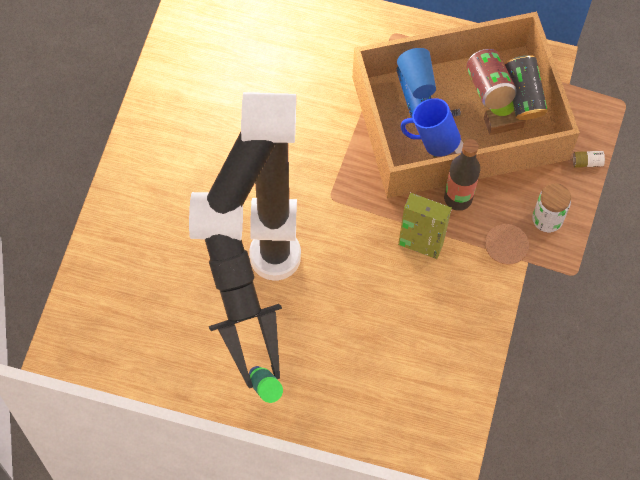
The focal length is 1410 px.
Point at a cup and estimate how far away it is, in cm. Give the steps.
Position in the image: (418, 72)
Edge pixels: (410, 50), (430, 94)
Span in the image = √((430 − 410)² + (94 − 50)²) = 48 px
Actual span ≈ 9.9 cm
Depth = focal length × actual span ÷ span in the image = 1410 × 9.9 ÷ 48 = 290.8 cm
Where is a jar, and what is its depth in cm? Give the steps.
Position in the image: (551, 207)
Edge pixels: (537, 201), (566, 213)
Span in the image = √((566 − 537)² + (213 − 201)²) = 31 px
Actual span ≈ 6.4 cm
Depth = focal length × actual span ÷ span in the image = 1410 × 6.4 ÷ 31 = 291.1 cm
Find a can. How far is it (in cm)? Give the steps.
Position in the image: (527, 87)
Edge pixels: (519, 56), (532, 118)
Span in the image = √((532 − 519)² + (118 − 56)²) = 63 px
Actual span ≈ 13.0 cm
Depth = focal length × actual span ÷ span in the image = 1410 × 13.0 ÷ 63 = 291.0 cm
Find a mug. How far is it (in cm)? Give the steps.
Position in the image: (434, 127)
Edge pixels: (415, 108), (455, 149)
Span in the image = √((455 − 415)² + (149 − 108)²) = 57 px
Actual span ≈ 11.8 cm
Depth = focal length × actual span ÷ span in the image = 1410 × 11.8 ÷ 57 = 291.9 cm
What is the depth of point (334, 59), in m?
3.08
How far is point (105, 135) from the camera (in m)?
3.92
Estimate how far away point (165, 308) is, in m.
2.84
